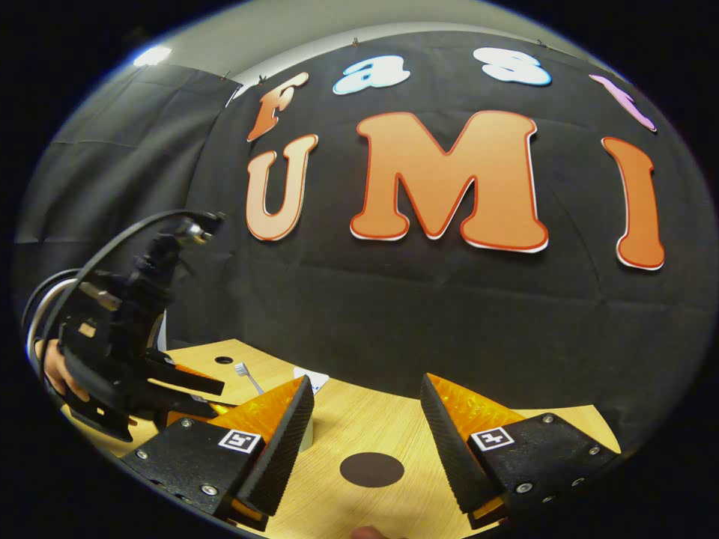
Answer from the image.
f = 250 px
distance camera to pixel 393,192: 41.9 centimeters
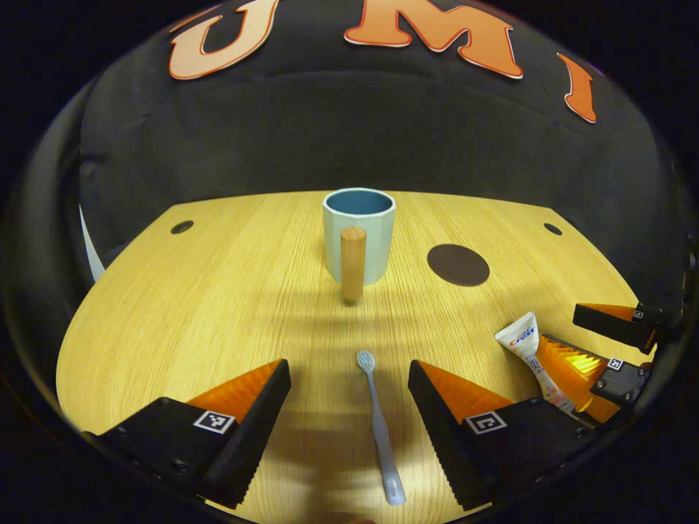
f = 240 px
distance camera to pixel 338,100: 32.8 centimeters
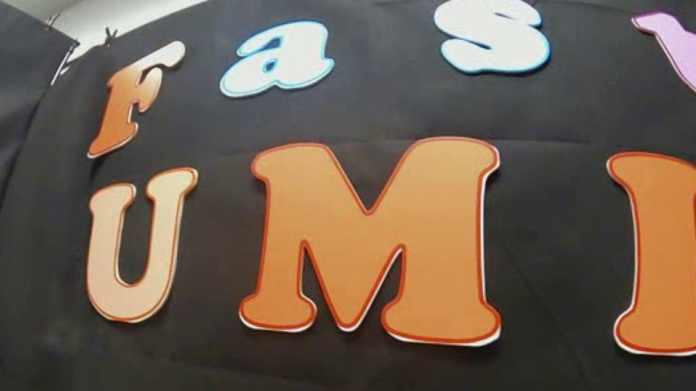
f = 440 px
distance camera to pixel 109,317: 66.3 centimeters
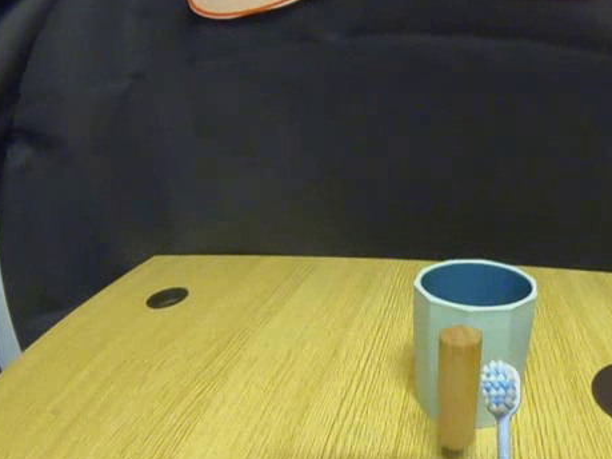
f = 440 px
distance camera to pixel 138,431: 28.0 centimeters
